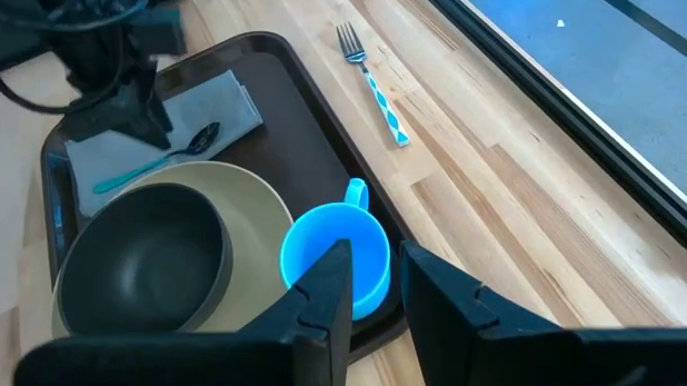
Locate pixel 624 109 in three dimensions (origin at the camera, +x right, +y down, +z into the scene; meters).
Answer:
(1.062, -0.316, 1.354)

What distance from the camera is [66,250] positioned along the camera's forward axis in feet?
1.356

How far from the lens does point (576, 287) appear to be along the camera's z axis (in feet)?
1.089

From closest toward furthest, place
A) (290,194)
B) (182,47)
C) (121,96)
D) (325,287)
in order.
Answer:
(325,287), (121,96), (182,47), (290,194)

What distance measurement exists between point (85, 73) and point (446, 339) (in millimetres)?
379

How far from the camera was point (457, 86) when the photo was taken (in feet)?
1.483

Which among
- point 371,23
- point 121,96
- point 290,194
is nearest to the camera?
point 121,96

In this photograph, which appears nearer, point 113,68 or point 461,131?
point 113,68

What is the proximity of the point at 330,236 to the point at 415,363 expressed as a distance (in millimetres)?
134

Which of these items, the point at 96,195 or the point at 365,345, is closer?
the point at 365,345

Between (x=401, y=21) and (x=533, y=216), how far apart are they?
0.327 meters

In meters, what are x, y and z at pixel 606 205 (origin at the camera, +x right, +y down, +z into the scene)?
(0.265, 0.012, 0.361)

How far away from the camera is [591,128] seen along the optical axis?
0.389 metres

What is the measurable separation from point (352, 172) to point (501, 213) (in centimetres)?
16.3

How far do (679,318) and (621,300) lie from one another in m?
0.044

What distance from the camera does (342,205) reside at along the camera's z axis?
0.971 ft

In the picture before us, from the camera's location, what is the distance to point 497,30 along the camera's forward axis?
47.1 cm

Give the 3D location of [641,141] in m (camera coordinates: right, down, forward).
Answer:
(1.075, -0.184, 1.288)

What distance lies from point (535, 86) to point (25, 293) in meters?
0.631

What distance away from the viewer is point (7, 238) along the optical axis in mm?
445

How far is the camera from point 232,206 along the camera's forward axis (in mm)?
409

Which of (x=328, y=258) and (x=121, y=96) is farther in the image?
(x=121, y=96)

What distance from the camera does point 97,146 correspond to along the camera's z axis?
47.9 centimetres
